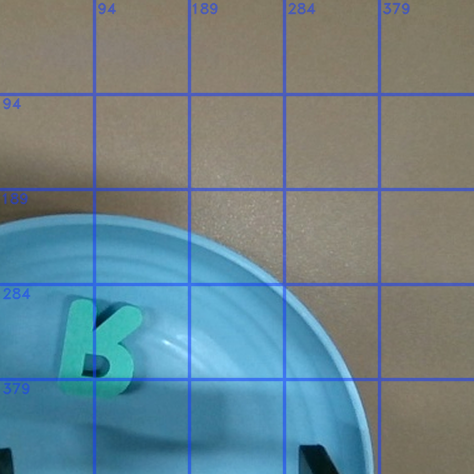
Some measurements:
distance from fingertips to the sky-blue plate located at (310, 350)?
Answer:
It's 6.3 cm.
